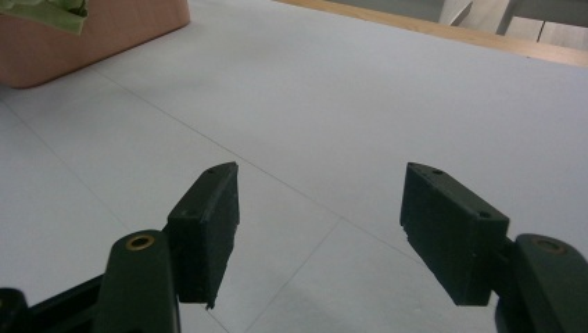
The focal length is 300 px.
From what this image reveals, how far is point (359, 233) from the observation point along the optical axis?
0.186 meters

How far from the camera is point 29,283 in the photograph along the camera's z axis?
0.174 meters

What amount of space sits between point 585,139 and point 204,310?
0.998 ft

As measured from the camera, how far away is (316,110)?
0.916 ft

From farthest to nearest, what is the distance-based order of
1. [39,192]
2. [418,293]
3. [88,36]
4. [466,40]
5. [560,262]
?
[466,40], [88,36], [39,192], [418,293], [560,262]

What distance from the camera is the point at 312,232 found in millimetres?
189

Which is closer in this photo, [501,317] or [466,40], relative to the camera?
[501,317]

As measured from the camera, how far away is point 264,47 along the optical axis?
0.376m

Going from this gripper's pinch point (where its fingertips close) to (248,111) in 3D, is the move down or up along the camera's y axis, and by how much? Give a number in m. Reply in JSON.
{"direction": "up", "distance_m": 0.057}

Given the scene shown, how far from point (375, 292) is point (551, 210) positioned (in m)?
0.131

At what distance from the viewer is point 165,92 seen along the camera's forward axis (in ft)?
1.030

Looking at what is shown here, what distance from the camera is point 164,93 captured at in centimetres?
31.1

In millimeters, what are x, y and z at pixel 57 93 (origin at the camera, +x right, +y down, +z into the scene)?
(-254, -78, 321)

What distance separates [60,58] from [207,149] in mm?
234

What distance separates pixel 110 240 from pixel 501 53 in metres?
0.423

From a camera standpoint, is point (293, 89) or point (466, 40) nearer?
point (293, 89)

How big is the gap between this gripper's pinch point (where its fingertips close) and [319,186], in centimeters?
10.3

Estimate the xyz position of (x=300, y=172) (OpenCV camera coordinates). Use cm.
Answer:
(0.5, 0.5, 22.5)

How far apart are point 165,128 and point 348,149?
0.163 metres

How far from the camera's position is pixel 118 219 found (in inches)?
7.98

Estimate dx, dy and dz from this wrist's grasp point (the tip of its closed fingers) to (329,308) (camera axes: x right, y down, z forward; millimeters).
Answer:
(10, 68, 44)

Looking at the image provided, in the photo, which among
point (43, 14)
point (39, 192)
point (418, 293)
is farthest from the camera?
point (43, 14)

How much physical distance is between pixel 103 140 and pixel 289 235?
0.626ft

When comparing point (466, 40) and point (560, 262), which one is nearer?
point (560, 262)

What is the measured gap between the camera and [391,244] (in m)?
0.180

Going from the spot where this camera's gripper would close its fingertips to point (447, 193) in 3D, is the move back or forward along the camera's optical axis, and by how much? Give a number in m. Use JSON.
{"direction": "back", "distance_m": 0.029}

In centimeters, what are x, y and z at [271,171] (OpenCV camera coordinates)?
(-1.7, 0.4, 22.8)
